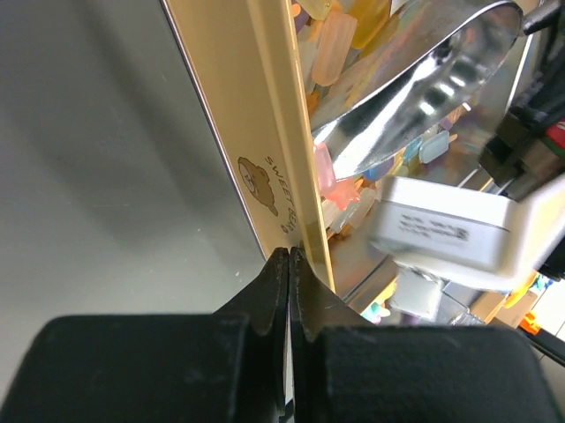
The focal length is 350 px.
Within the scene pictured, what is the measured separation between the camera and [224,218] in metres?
0.165

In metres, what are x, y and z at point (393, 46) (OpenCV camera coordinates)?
(0.041, -0.064, 0.131)

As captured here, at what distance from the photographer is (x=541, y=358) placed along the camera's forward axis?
3.809 meters

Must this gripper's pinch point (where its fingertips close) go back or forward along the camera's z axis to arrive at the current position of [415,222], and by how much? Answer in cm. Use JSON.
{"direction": "back", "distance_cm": 4.0}

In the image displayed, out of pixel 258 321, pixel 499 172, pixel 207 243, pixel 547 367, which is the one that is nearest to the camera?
pixel 258 321

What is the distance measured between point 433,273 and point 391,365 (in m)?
0.096

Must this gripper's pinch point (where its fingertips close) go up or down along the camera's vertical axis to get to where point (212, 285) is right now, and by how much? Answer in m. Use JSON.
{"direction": "down", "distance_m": 0.020}

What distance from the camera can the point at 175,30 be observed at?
10.9 centimetres

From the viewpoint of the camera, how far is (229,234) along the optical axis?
0.173 metres

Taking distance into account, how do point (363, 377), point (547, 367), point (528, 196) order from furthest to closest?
point (547, 367) → point (528, 196) → point (363, 377)

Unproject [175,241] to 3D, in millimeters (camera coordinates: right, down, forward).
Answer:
(-49, 13, 152)

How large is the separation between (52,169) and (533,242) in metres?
0.142

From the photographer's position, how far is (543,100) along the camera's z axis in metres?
0.104

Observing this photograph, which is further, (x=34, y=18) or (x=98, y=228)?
(x=98, y=228)

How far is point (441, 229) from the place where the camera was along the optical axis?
105mm

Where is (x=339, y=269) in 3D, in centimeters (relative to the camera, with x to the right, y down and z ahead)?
(3.2, 3.5, 20.8)

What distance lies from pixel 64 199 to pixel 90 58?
0.149ft

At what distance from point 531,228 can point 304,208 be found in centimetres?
6.6

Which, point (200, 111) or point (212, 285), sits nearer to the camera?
point (200, 111)

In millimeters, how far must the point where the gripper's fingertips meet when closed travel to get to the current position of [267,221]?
18

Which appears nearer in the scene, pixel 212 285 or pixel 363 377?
pixel 363 377

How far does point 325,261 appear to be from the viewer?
0.428ft

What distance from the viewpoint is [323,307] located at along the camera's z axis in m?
0.083

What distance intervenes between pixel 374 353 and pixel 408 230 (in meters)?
0.085

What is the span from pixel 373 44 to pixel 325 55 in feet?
0.068

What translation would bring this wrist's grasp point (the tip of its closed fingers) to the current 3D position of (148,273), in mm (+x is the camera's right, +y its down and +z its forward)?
(-61, 8, 1)

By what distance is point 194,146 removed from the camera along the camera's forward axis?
0.136 metres
